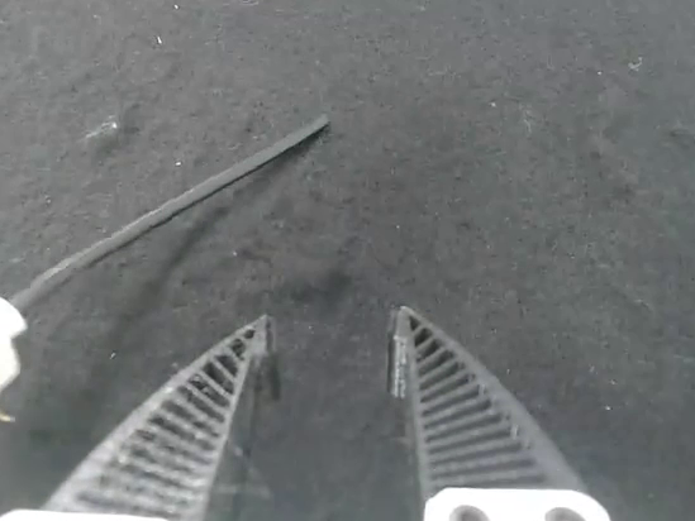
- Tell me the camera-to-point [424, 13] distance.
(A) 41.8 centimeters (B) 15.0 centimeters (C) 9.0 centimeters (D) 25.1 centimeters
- (D)
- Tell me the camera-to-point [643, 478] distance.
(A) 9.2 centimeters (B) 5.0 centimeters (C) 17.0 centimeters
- (C)
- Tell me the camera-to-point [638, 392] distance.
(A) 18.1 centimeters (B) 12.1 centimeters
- (A)
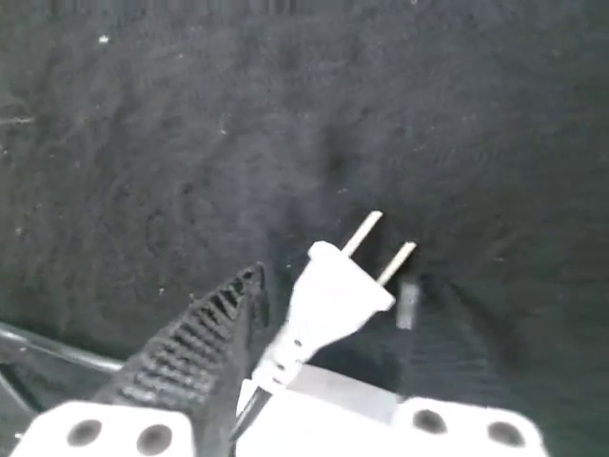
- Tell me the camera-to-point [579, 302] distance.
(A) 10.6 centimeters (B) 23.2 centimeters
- (A)
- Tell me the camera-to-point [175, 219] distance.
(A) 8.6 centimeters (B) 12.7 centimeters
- (B)
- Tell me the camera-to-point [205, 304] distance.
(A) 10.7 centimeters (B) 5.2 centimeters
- (A)
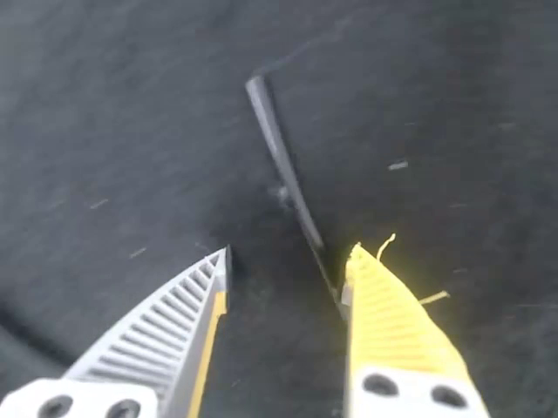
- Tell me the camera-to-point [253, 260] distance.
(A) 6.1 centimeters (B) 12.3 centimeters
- (B)
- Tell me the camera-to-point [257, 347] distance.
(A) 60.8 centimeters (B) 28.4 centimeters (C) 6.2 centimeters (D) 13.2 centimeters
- (D)
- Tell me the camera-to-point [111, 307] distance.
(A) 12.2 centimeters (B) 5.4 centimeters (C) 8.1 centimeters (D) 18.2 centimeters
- (A)
